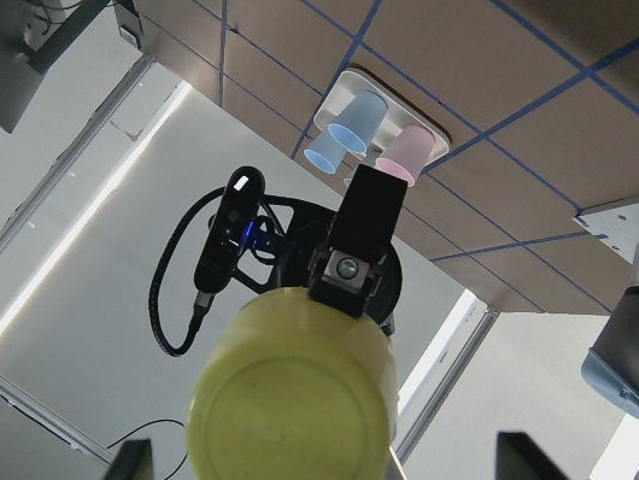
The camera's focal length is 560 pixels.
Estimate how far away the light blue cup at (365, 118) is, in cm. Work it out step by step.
True span ≈ 10.2 cm
Endpoints: (342, 144), (384, 99)
Span in the image = sqrt((384 - 342)^2 + (144 - 99)^2) = 62 px
Depth = focal length * true span / span in the image = 560 * 10.2 / 62 = 92.1 cm
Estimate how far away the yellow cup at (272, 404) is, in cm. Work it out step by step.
True span ≈ 6.4 cm
Endpoints: (202, 374), (387, 455)
Span in the image = sqrt((387 - 202)^2 + (455 - 374)^2) = 202 px
Depth = focal length * true span / span in the image = 560 * 6.4 / 202 = 17.7 cm
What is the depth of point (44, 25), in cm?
129.8
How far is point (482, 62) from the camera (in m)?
0.70
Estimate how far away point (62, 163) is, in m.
1.47
